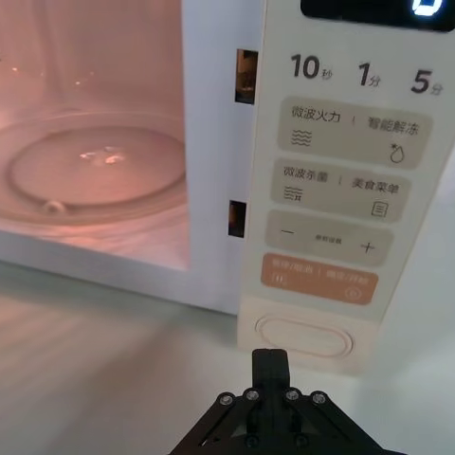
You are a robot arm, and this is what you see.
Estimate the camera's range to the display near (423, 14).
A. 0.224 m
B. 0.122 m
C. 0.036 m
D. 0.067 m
B
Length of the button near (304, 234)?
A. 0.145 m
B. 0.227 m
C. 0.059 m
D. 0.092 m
C
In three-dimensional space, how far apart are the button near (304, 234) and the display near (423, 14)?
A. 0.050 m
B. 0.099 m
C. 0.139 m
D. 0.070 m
B
